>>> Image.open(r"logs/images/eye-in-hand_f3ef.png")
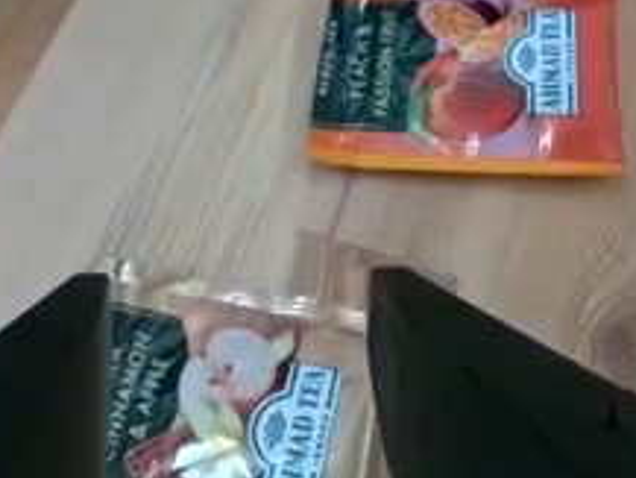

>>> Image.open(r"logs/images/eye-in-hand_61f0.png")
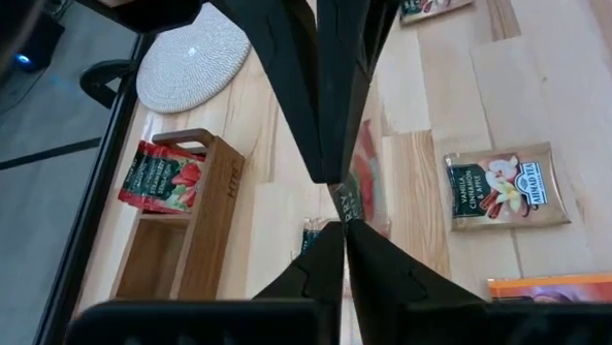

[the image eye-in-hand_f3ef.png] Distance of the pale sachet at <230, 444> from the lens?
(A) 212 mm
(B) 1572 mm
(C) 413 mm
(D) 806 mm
(A) 212 mm
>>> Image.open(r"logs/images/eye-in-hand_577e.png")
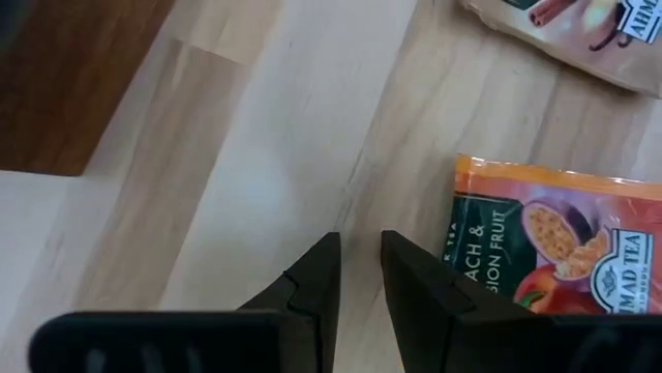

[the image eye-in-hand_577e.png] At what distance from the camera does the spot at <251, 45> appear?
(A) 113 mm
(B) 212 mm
(A) 113 mm
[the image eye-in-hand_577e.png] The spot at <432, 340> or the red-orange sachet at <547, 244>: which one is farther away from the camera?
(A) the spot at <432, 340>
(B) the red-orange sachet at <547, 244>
(B) the red-orange sachet at <547, 244>
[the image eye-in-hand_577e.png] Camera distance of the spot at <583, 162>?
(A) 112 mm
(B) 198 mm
(A) 112 mm
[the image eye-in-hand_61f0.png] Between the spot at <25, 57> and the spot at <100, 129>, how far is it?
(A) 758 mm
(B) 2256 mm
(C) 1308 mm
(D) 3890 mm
(C) 1308 mm
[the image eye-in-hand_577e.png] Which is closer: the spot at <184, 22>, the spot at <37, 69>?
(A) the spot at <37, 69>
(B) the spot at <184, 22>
(A) the spot at <37, 69>
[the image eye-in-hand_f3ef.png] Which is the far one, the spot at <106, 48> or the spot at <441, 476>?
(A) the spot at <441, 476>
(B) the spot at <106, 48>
(B) the spot at <106, 48>
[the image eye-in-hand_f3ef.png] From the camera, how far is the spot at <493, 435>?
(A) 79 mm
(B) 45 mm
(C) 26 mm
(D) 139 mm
(A) 79 mm
